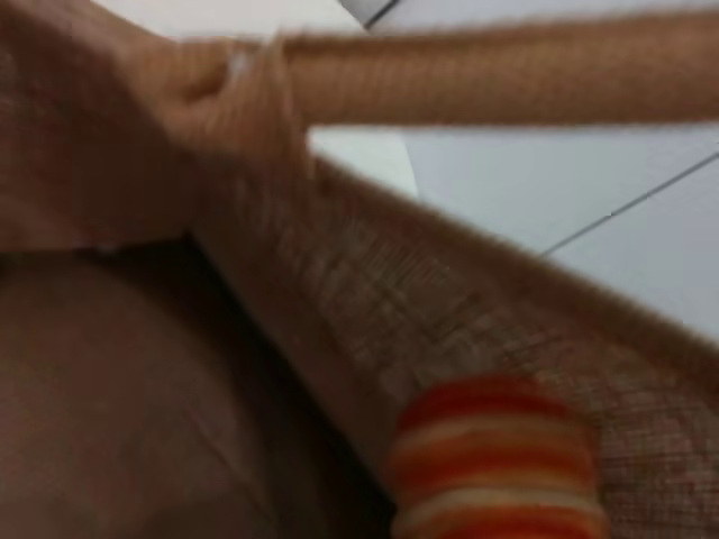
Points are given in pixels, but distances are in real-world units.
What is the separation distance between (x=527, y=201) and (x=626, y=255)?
104 millimetres

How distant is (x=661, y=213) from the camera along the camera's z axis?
0.436 metres

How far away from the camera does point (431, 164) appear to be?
0.621 meters

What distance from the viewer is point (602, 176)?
484 millimetres

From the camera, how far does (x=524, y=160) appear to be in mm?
546

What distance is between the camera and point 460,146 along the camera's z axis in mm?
605

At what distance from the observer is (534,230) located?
1.664 ft

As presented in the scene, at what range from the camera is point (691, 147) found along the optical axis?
1.459ft

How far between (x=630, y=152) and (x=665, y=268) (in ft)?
0.331

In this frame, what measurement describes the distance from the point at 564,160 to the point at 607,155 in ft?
0.114

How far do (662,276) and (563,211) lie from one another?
0.320 ft

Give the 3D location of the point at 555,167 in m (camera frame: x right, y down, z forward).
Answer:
(0.143, -0.079, 0.519)

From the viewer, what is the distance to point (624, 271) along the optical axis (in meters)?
0.437

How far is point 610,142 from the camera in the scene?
493mm

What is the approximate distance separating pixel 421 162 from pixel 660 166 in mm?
231

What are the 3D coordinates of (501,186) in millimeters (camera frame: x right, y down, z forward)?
(109, -68, 550)

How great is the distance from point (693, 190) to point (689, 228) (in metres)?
0.027

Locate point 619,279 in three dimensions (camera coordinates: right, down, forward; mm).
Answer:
(161, 5, 438)
